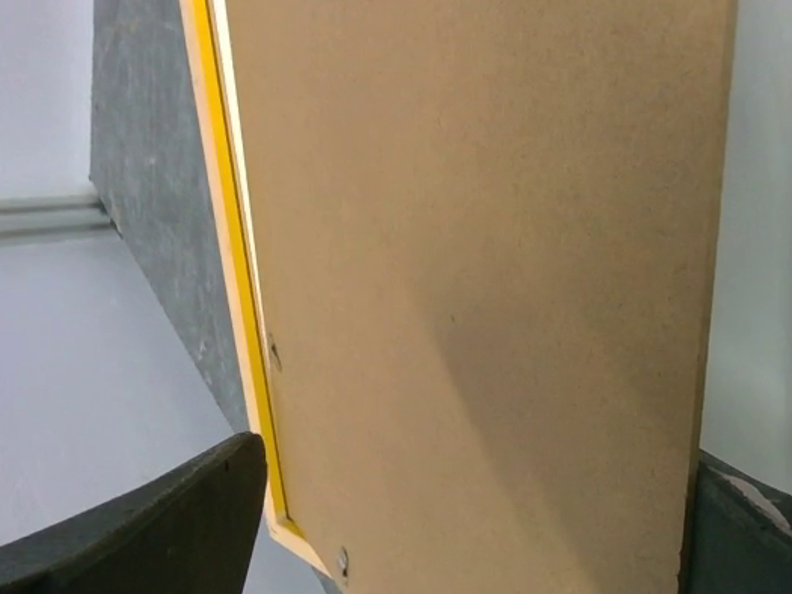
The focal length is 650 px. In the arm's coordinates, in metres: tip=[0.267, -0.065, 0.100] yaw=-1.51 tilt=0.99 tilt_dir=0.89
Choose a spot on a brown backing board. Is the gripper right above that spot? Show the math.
Brown backing board: pixel (478, 463)
Where the gripper would land: (505, 425)
Offset right in the picture ≈ -0.012 m
Offset up in the picture ≈ -0.015 m
Picture right, in the arm's axes = (cos(yaw), sin(yaw)) = (cos(-1.51), sin(-1.51)) = (0.061, -0.998)
Picture up, in the arm's axes = (-sin(yaw), cos(yaw)) = (0.998, 0.061)
Move = offset right * picture right + offset up * picture up = -0.012 * (0.061, -0.998) + (-0.015) * (0.998, 0.061) = (-0.016, 0.011) m
Target = tip + move = (0.267, -0.065) + (-0.016, 0.011) = (0.251, -0.054) m
Distance to move = sqrt((-0.016)^2 + 0.011^2) = 0.019 m
Lined up (within 0.02 m)? 0.019 < 0.02, so yes
